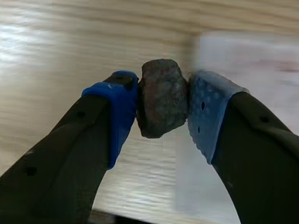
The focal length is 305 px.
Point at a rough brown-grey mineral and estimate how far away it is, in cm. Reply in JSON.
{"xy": [161, 97], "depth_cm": 12.6}
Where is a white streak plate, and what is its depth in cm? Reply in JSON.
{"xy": [289, 90], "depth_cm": 10.7}
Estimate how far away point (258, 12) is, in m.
0.108
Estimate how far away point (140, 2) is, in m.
0.116
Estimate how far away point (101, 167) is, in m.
0.111
